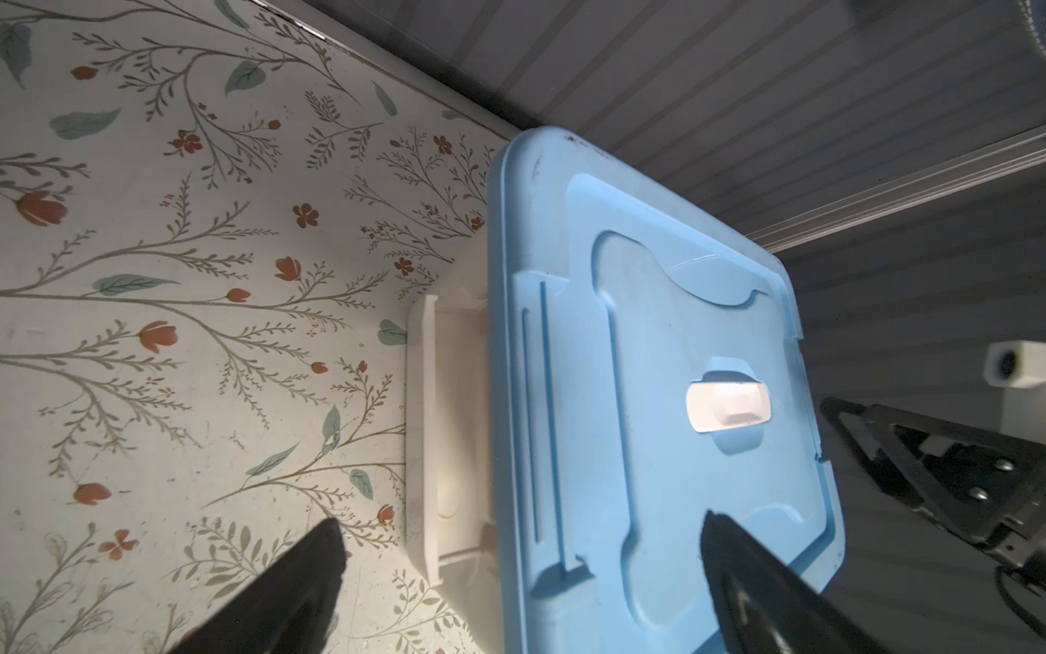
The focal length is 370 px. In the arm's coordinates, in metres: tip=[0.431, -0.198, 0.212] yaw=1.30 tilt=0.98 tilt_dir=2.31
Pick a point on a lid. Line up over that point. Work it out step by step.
Lid: at (640, 305)
Going straight down, the gripper lands at: (334, 491)
Offset right in the image ~ 0.083 m
Offset up in the image ~ 0.083 m
Image right, in the arm's axes = (cos(yaw), sin(yaw)) = (cos(1.30), sin(1.30)) = (0.267, 0.964)
Image up, in the arm's axes = (-sin(yaw), cos(yaw)) = (-0.964, 0.267)
Move = offset right * image right + offset up * image up = 0.083 * (0.267, 0.964) + 0.083 * (-0.964, 0.267) = (-0.058, 0.102) m
Goal = tip + move = (0.431, -0.198) + (-0.058, 0.102) = (0.373, -0.096) m
Distance to move = sqrt((-0.058)**2 + 0.102**2) = 0.117 m
Lined up already (within 0.02 m)? 0.117 >= 0.02, so no
